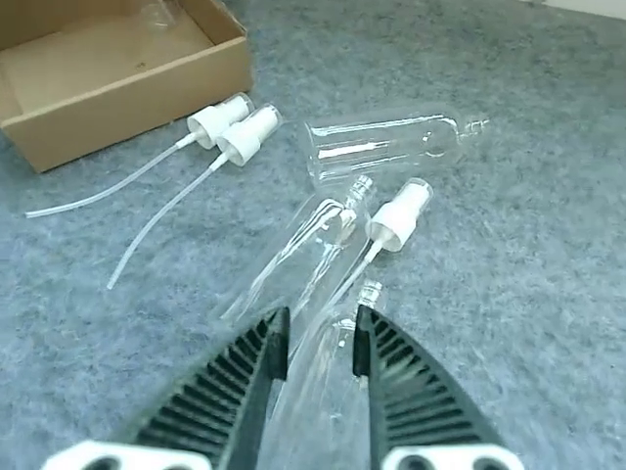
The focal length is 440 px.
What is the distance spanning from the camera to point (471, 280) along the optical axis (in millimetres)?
236

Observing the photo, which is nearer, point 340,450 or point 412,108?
point 340,450

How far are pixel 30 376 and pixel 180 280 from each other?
0.263 ft

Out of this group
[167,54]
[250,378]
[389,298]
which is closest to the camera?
[250,378]

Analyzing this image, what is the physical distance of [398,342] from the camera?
11.2 cm

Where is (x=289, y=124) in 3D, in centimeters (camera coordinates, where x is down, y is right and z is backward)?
(-7.5, -2.4, -29.9)

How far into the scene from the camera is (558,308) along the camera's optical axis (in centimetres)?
22.8

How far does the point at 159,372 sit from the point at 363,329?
0.441 feet

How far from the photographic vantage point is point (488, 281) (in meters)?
0.236

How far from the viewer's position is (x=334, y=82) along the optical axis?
322 millimetres

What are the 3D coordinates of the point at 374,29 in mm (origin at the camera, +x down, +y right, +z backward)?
(-165, 40, -355)

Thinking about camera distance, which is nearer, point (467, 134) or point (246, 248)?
point (246, 248)

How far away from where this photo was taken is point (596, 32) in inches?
13.83

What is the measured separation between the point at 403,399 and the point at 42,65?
1.203 ft

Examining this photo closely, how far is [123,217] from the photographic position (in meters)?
0.259

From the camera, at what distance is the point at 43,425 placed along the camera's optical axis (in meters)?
0.197

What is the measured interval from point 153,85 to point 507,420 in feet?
0.866
